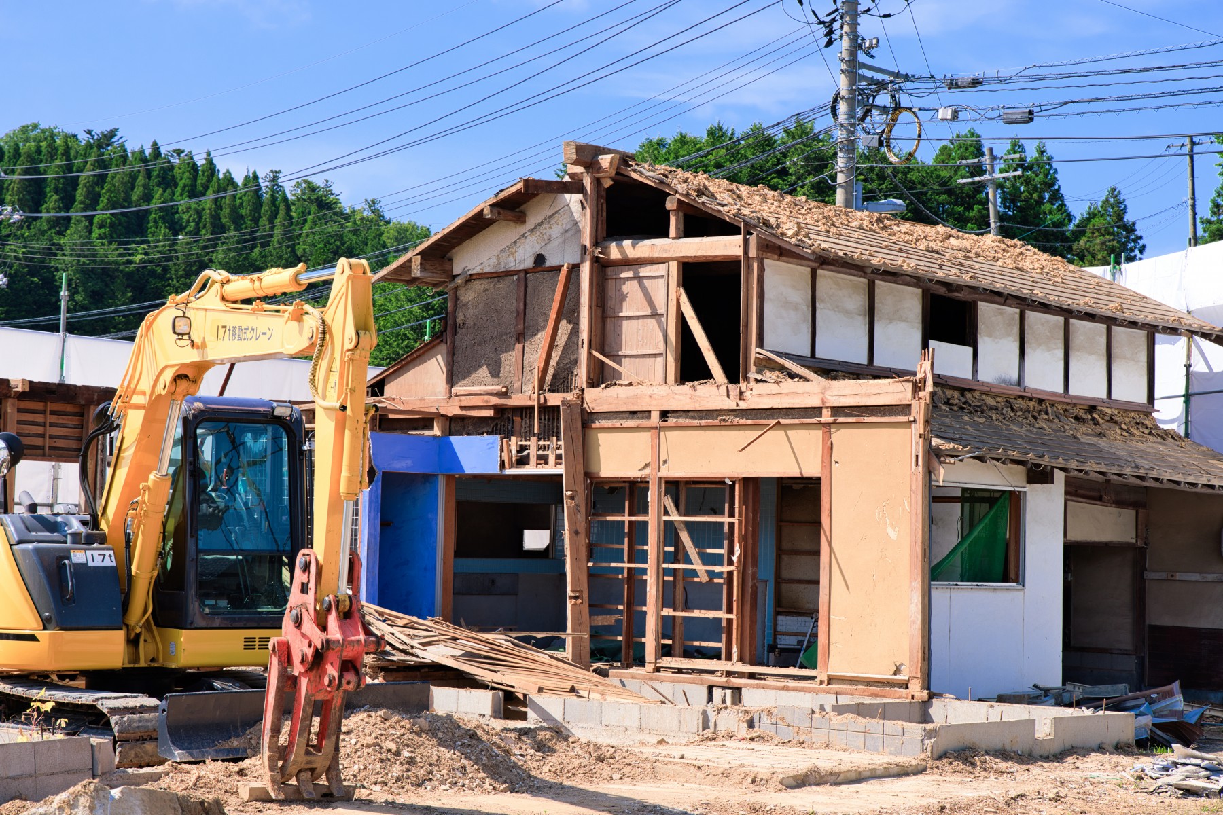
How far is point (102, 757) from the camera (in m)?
9.555
